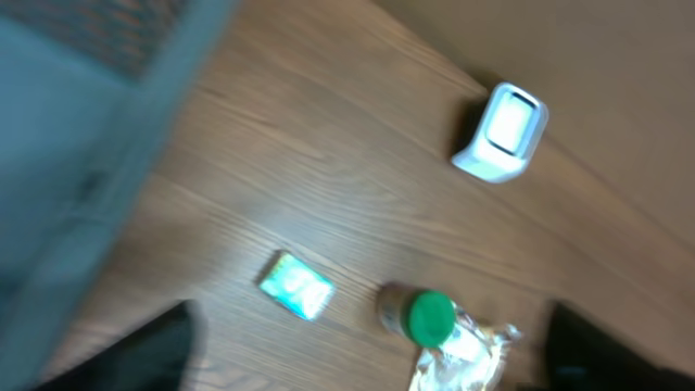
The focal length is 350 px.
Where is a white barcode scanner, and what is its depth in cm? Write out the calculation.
Location: (495, 155)
Edges: (479, 177), (530, 95)
Apparent size = √((530 - 479)² + (177 - 95)²) = 97 px
Physical size ≈ 13.8 cm
Distance from the camera = focal length · physical size / apparent size = 350 · 13.8 / 97 = 49.8 cm
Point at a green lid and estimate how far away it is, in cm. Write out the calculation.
Location: (430, 315)
Edges: (411, 338), (450, 299)
Apparent size = √((450 - 411)² + (338 - 299)²) = 55 px
Physical size ≈ 6.8 cm
Distance from the camera = focal length · physical size / apparent size = 350 · 6.8 / 55 = 43.3 cm
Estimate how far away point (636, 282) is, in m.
0.709
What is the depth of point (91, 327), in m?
0.356
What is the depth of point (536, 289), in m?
0.600
